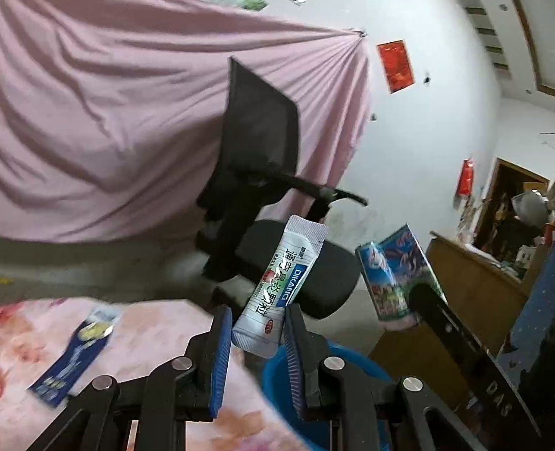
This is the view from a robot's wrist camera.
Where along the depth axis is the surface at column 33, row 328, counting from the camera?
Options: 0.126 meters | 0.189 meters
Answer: 0.189 meters
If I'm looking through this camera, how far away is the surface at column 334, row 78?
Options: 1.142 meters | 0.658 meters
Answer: 1.142 meters
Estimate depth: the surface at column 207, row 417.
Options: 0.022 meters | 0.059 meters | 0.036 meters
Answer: 0.059 meters
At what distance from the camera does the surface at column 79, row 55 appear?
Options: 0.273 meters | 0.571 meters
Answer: 0.571 meters
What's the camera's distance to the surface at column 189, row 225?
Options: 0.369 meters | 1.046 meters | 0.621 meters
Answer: 1.046 meters
